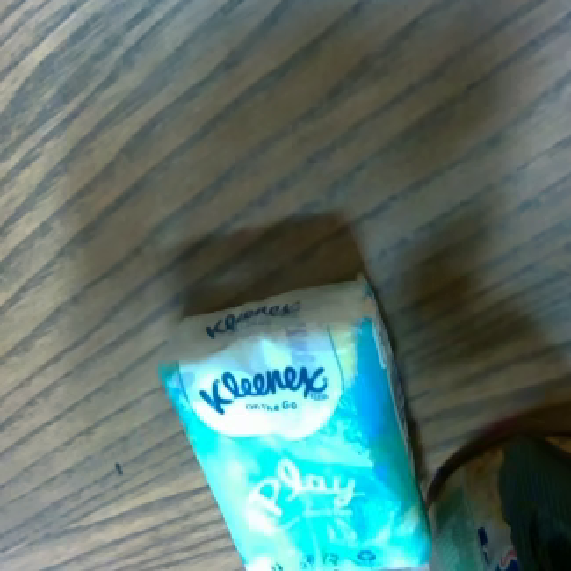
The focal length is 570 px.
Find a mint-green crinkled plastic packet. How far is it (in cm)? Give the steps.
Position in the image: (280, 371)
Opposite edges: (203, 467), (401, 417)
Size in the image = sqrt((401 - 203)^2 + (467 - 417)^2) = 204 px
Real size ≈ 4.9 cm
Depth = focal length * real size / size in the image = 570 * 4.9 / 204 = 13.7 cm
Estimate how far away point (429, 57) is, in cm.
12.4
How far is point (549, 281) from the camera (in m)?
0.138
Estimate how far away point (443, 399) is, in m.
0.155
